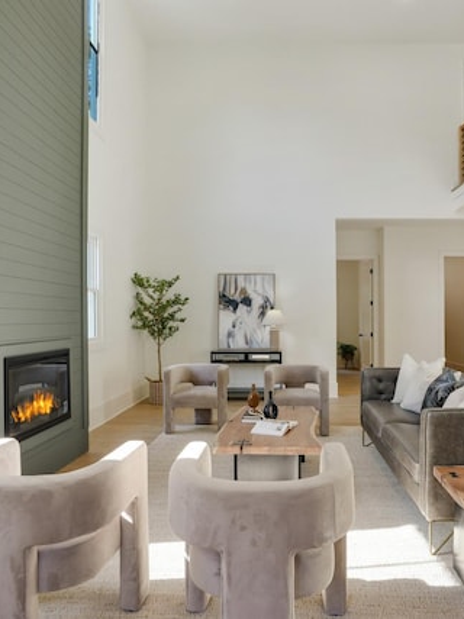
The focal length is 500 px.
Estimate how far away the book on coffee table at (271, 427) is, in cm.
338.9
